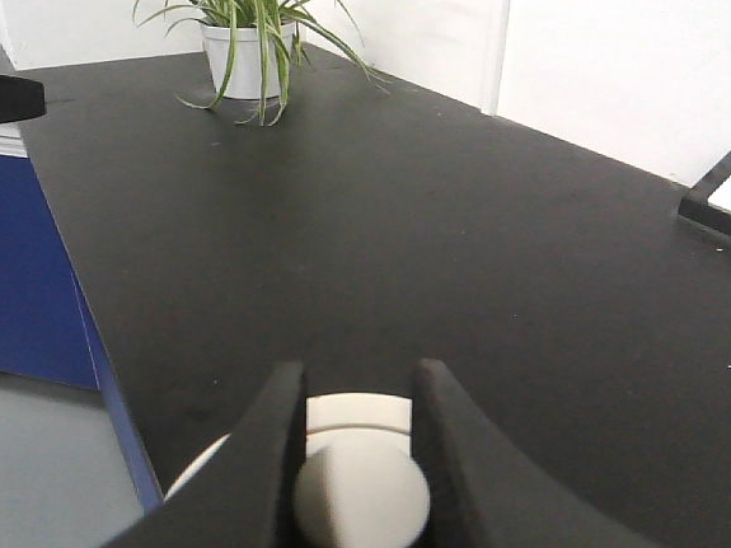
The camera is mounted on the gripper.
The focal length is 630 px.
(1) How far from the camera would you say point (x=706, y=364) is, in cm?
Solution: around 52.4 cm
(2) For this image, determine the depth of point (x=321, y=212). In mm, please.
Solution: around 758 mm
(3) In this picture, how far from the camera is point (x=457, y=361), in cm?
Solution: around 52.0 cm
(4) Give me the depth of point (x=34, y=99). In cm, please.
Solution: around 40.1 cm
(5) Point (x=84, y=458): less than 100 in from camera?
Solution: yes
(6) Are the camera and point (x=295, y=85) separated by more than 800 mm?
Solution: yes
